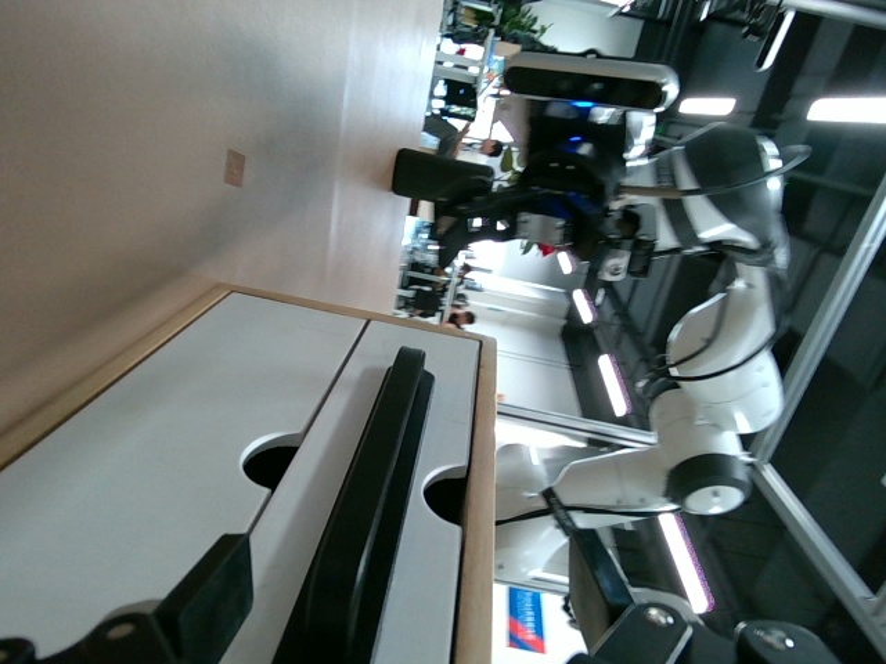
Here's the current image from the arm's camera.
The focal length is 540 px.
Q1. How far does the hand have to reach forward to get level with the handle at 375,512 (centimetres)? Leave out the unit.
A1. 2.1

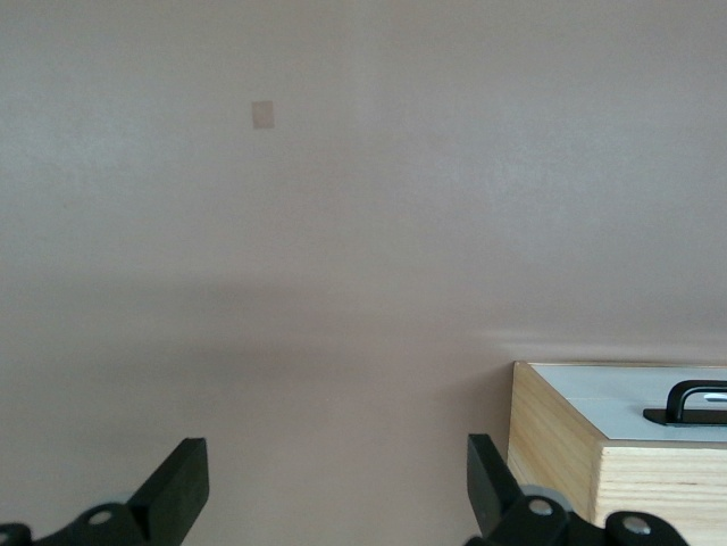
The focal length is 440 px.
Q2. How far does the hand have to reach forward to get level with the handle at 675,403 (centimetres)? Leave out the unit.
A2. 21.1

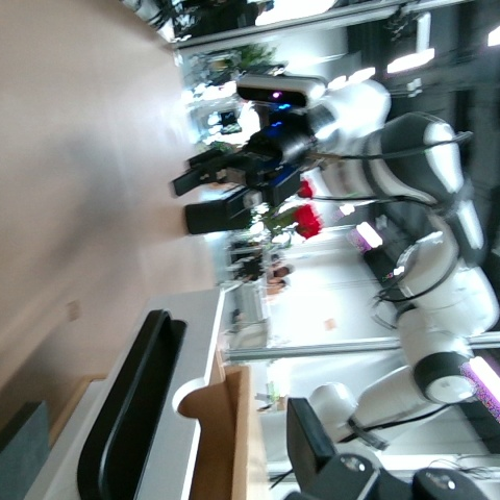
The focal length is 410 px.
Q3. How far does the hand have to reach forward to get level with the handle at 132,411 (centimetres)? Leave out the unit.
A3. 7.1

